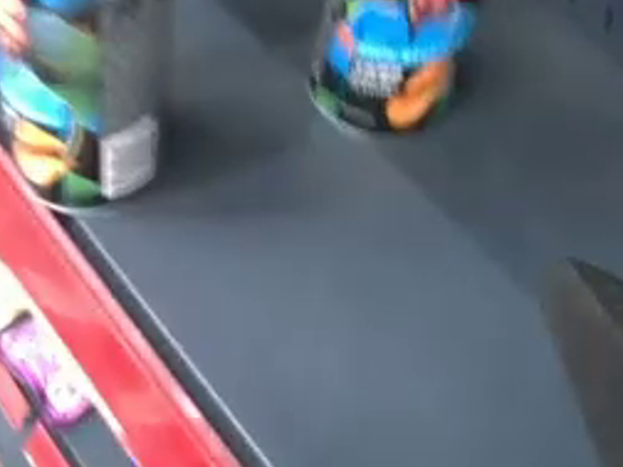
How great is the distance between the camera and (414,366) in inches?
12.57

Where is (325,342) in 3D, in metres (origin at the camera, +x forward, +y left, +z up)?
(0.318, -0.004, -0.042)

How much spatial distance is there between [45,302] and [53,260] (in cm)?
2.1

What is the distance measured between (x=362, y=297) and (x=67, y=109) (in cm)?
13.6

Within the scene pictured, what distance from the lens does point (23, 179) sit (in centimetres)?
32.9

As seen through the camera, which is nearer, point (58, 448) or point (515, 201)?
point (515, 201)

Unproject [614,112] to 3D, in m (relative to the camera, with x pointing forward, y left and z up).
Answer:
(0.430, -0.141, 0.056)

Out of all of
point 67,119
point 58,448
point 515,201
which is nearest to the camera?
point 67,119

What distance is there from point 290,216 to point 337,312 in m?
0.05

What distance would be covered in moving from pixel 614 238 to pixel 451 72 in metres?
0.10

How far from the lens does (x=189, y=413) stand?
11.30 inches

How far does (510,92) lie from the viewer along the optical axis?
0.43 meters

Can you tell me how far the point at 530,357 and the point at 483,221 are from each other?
6.7 cm

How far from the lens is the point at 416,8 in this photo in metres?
0.33

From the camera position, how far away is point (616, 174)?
0.41 metres

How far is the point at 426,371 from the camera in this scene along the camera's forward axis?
32.0cm

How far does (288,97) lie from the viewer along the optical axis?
398 mm

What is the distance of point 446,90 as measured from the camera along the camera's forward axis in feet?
1.25

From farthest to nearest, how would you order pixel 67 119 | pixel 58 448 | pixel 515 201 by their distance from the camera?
pixel 58 448 > pixel 515 201 > pixel 67 119

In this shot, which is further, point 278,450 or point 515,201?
point 515,201

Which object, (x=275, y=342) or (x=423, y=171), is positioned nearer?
(x=275, y=342)

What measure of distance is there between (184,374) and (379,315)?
8.2cm

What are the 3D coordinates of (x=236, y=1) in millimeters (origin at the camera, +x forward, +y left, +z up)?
(436, 41, 120)
